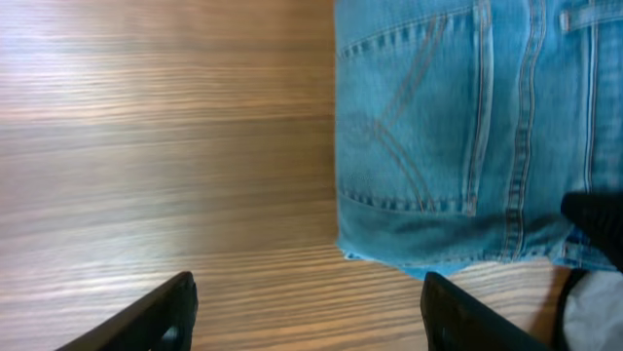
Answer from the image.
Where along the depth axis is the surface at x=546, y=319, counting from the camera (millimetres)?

It's about 418 millimetres away.

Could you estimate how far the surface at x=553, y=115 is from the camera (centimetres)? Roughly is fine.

The depth is 24 centimetres.

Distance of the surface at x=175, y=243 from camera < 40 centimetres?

yes

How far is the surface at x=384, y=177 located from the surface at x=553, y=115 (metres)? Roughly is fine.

approx 0.14 metres

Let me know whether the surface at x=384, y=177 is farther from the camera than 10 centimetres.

yes

